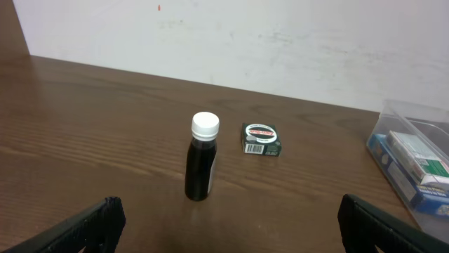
Lining my fingers up with the small dark box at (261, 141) takes a sideways move of 59 millimetres right.
In the pointing direction, the distance still to close between the jaws and the small dark box is 260 millimetres.
The small black bottle is located 165 millimetres from the end effector's fingertips.
